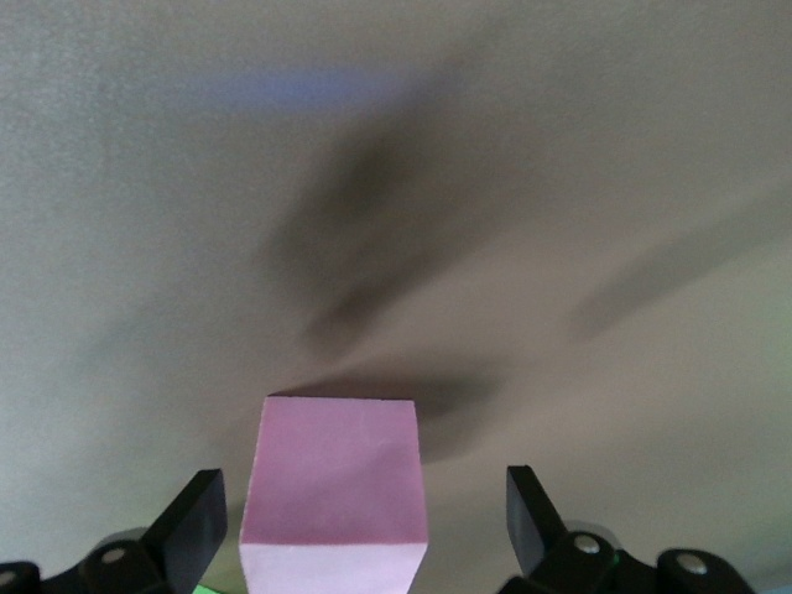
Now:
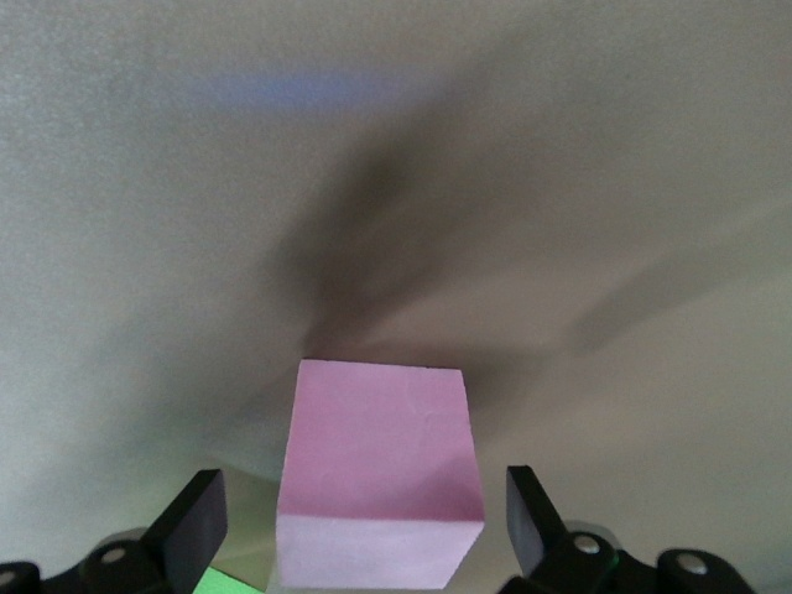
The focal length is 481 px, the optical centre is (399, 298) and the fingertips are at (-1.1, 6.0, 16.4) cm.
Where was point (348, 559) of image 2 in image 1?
[309, 580]
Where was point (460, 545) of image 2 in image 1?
[409, 563]
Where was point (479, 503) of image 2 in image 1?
[423, 525]
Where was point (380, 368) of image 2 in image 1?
[339, 401]
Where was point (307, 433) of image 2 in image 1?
[269, 465]
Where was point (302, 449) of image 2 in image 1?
[264, 483]
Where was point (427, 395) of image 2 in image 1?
[381, 426]
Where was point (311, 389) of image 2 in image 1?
[274, 425]
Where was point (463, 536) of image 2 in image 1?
[410, 556]
